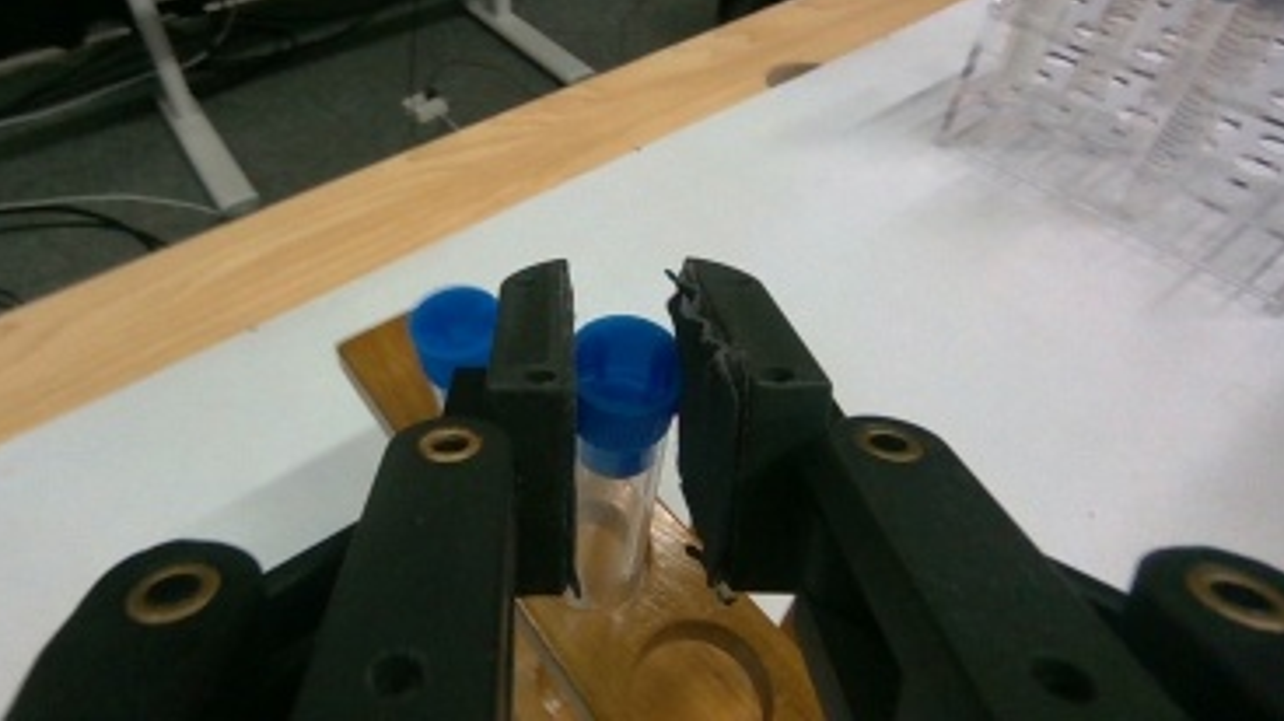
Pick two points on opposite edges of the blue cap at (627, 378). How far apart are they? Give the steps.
Physical span ≈ 2.0 cm
Edge pixels: (625, 316), (632, 473)
Span in pixels = √((632 - 625)² + (473 - 316)²) = 157 px
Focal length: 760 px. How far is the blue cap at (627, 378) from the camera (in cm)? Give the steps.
Distance from the camera = focal length × physical span / span in pixels = 760 × 2.0 / 157 = 9.7 cm
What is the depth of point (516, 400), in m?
0.076
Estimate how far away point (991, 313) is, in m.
0.298
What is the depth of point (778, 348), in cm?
8.0
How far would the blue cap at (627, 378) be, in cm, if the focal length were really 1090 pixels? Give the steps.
Distance from the camera = focal length × physical span / span in pixels = 1090 × 2.0 / 157 = 13.9 cm
